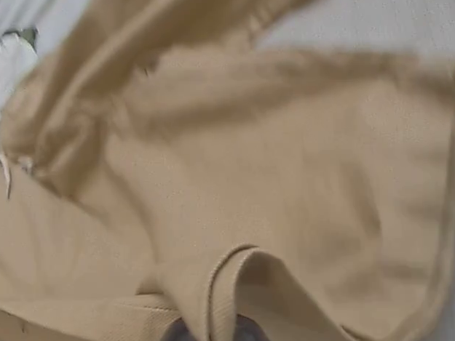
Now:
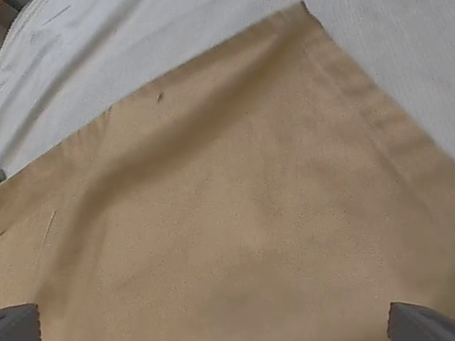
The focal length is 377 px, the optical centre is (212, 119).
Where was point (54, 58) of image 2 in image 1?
out of view
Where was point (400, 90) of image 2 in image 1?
out of view
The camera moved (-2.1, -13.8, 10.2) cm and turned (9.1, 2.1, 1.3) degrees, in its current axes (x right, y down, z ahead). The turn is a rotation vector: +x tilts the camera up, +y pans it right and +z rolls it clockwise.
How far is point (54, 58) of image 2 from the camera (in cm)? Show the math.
Match in image 1: out of view, so can't triangulate
Estimated depth ≈ 65.1 cm
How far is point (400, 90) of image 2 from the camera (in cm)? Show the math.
Match in image 1: out of view, so can't triangulate
Estimated depth ≈ 20.5 cm
